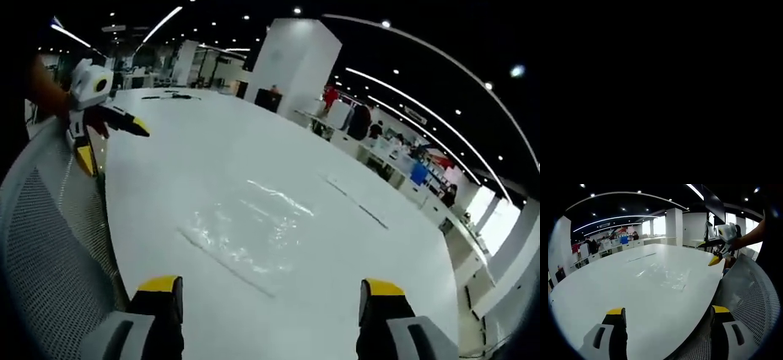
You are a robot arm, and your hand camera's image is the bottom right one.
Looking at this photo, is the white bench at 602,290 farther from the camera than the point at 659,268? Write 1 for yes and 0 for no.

0

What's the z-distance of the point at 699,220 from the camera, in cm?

350.8cm from the camera.

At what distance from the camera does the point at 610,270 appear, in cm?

That's 43.5cm.

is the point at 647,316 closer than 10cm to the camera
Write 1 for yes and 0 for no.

0

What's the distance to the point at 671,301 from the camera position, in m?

0.231m.

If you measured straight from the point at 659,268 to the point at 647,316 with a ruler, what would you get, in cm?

Estimated: 29.1cm.

